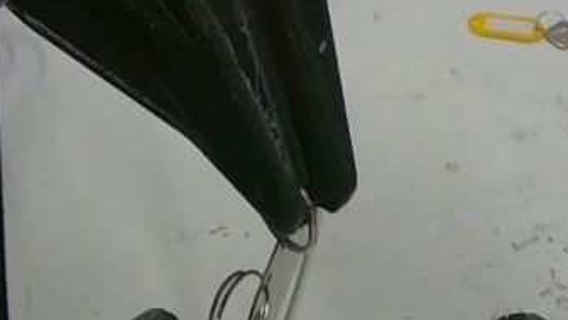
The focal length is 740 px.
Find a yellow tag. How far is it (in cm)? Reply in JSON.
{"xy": [506, 27], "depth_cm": 47.3}
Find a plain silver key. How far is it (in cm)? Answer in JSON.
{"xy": [567, 36], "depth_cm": 46.7}
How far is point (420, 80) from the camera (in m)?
0.446
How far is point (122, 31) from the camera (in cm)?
13.4
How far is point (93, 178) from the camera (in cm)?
40.7
